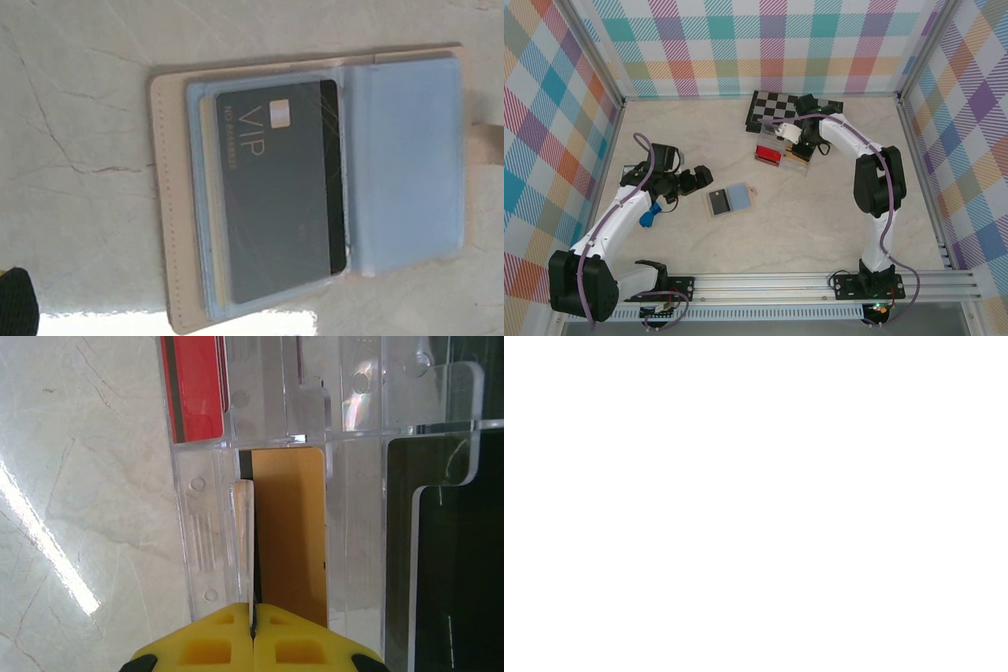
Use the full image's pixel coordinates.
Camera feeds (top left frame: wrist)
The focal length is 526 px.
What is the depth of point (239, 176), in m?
0.206
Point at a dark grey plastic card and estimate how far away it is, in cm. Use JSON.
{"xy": [279, 187], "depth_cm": 21.4}
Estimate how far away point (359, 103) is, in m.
0.229
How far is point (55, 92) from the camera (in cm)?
18.1
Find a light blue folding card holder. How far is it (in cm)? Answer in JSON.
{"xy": [401, 167], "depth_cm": 24.0}
